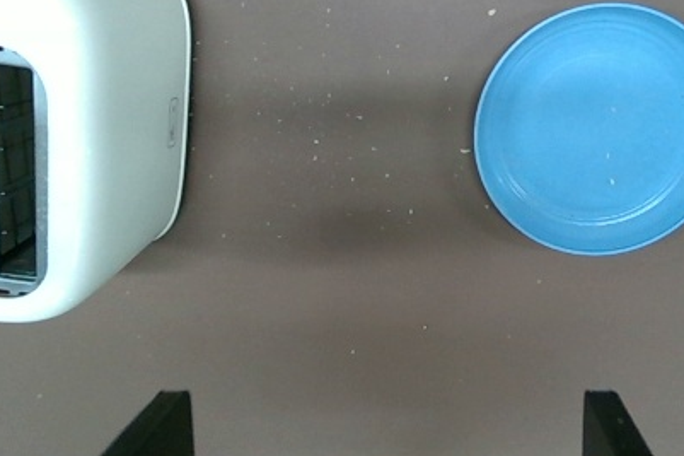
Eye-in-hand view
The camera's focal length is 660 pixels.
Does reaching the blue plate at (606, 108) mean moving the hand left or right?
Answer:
Right.
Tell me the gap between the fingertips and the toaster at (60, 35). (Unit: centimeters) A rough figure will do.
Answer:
~30 cm.
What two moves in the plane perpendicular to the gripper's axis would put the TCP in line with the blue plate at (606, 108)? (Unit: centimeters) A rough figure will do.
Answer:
15 cm right; 7 cm up.
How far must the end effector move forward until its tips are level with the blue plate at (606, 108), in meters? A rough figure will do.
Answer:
~0.36 m.
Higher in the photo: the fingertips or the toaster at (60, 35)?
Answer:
The toaster at (60, 35).
